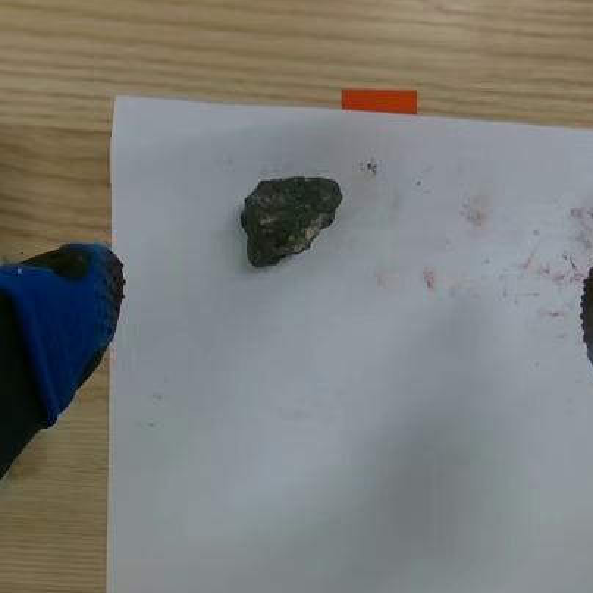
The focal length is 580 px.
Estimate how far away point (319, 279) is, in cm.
16.6
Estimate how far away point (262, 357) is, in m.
0.171
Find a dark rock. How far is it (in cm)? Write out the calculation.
Location: (286, 210)
Edge pixels: (243, 226), (333, 215)
Apparent size = sqrt((333 - 243)**2 + (226 - 215)**2) = 91 px
Actual size ~ 2.4 cm
Distance from the camera = focal length * actual size / apparent size = 580 * 2.4 / 91 = 15.3 cm
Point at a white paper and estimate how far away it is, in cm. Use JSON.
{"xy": [372, 421], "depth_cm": 17.5}
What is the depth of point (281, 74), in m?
0.157
